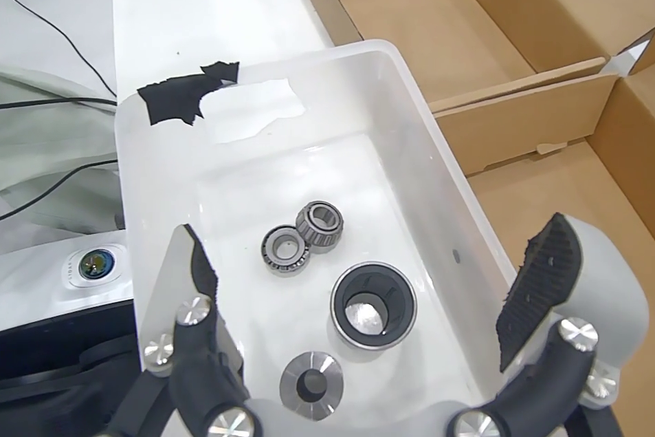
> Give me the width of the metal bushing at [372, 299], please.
Somewhere near 0.05 metres.
